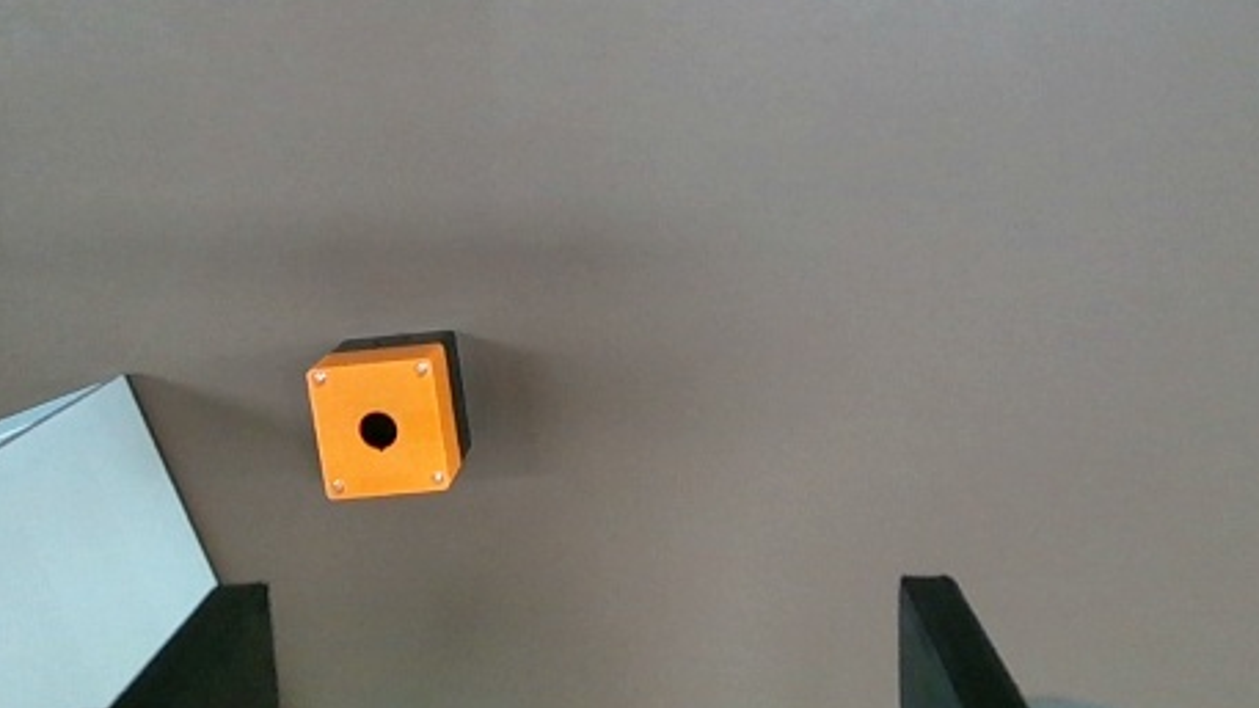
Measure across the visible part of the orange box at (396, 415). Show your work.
Actual size ≈ 8.6 cm
Edges: (315, 426), (465, 407)
Size in the image = √((465 − 315)² + (426 − 407)²) = 151 px
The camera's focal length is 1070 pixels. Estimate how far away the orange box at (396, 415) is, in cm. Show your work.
Distance = focal length × actual size / size in the image = 1070 × 8.6 / 151 = 60.9 cm
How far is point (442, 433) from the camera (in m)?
0.600
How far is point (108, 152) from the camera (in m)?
0.642
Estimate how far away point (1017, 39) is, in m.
0.618
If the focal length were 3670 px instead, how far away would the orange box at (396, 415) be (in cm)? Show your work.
Distance = focal length × actual size / size in the image = 3670 × 8.6 / 151 = 209.0 cm
